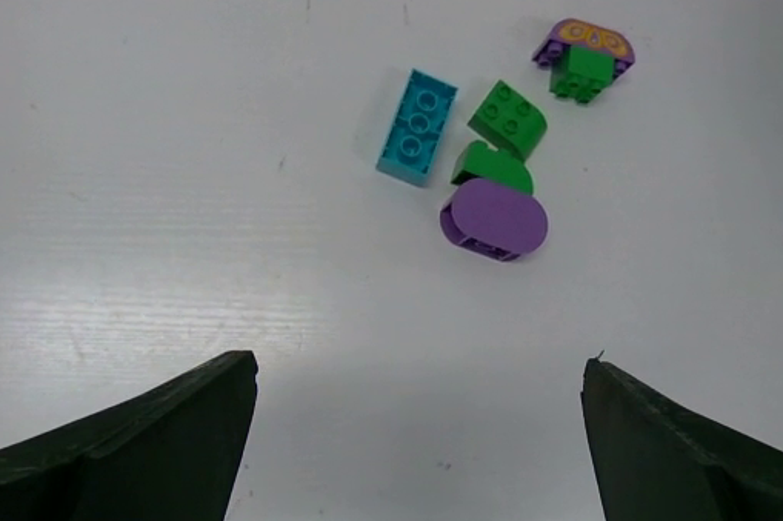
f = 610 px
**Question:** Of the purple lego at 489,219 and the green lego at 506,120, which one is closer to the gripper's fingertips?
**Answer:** the purple lego

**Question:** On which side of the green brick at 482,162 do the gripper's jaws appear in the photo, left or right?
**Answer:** left

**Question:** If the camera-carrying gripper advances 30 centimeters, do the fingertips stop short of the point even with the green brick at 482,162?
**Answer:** no

